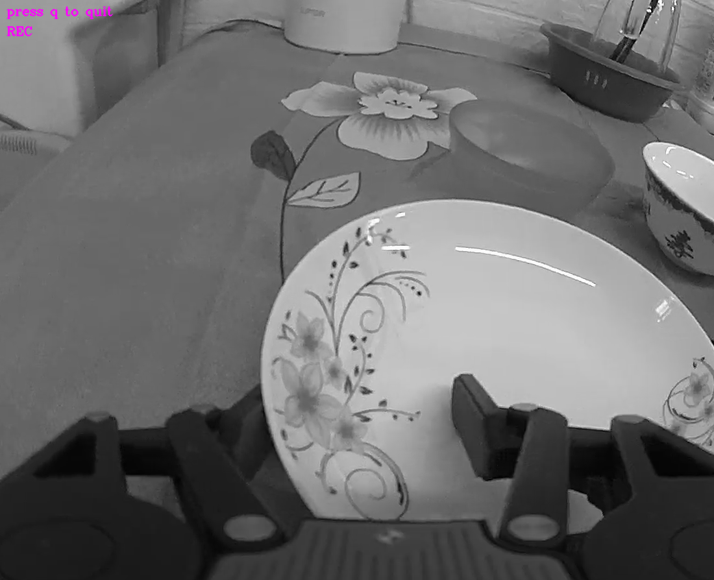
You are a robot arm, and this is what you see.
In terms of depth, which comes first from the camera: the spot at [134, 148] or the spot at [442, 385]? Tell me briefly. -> Should be the spot at [442, 385].
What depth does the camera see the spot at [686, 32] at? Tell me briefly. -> Roughly 501 mm.
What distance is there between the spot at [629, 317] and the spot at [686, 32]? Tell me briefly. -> approx 607 mm
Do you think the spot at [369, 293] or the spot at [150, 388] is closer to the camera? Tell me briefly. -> Closer: the spot at [150, 388]
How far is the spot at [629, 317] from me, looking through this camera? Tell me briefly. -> I'd estimate 185 mm.
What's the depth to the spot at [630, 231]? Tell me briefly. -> I'd estimate 276 mm.
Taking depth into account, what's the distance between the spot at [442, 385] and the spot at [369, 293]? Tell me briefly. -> About 45 mm, straight-line.
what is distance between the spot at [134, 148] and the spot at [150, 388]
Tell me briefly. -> 181 mm
